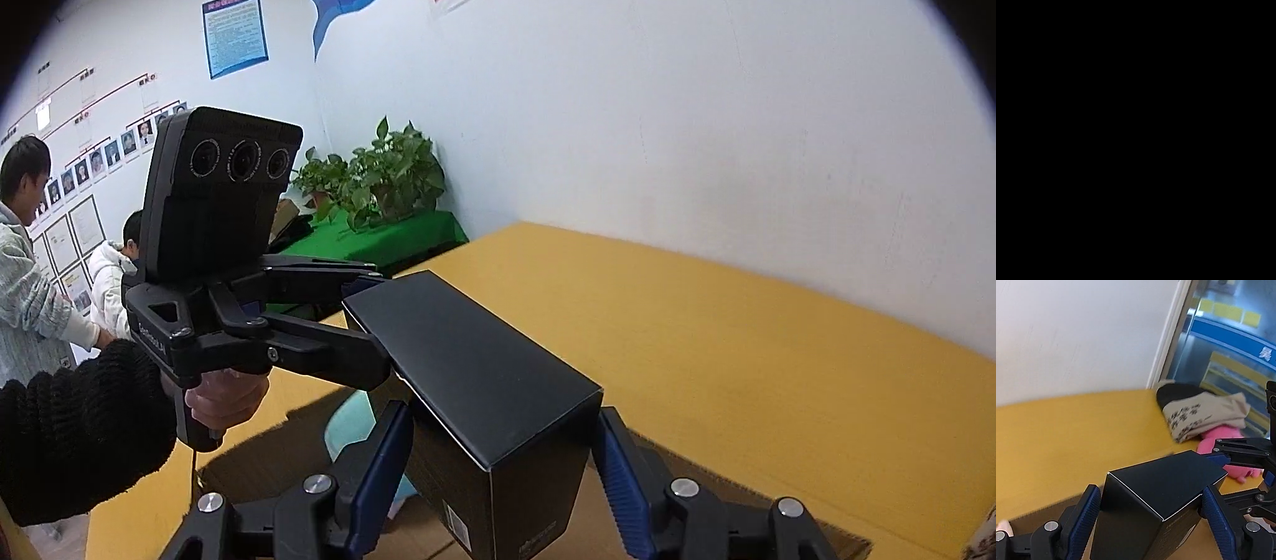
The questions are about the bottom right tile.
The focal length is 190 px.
Estimate how far the yellow table located at column 1013, row 446 lies from the surface at column 1140, row 432 in the physical scene.
The actual distance between the surface at column 1140, row 432 and the yellow table located at column 1013, row 446 is close to 35.7 cm.
For the log: distance between the long black box located at column 1154, row 512 and the surface at column 1106, row 409?
The Euclidean distance from the long black box located at column 1154, row 512 to the surface at column 1106, row 409 measures 56.7 cm.
Range to the yellow table located at column 1013, row 446?
The camera is separated from the yellow table located at column 1013, row 446 by 40.0 cm.
Camera-to-surface at column 1071, row 435 range?
The depth at the surface at column 1071, row 435 is 48.7 cm.
Which one is more distant from the lens: the long black box located at column 1154, row 512 or the surface at column 1106, row 409?
Measured from the camera, the farther of the long black box located at column 1154, row 512 and the surface at column 1106, row 409 is the surface at column 1106, row 409.
Distance, the surface at column 1221, row 530 to the surface at column 1009, row 453?
The direct distance between the surface at column 1221, row 530 and the surface at column 1009, row 453 works out to 45.7 cm.
Need to know the nearer one: the surface at column 1009, row 453 or the surface at column 1140, row 432.
In the depth comparison of the surface at column 1009, row 453 and the surface at column 1140, row 432, the closer one is the surface at column 1009, row 453.
Along the viewing direction, how far away is the surface at column 1033, row 488?
In this image, the depth of the surface at column 1033, row 488 is roughly 32.1 cm.
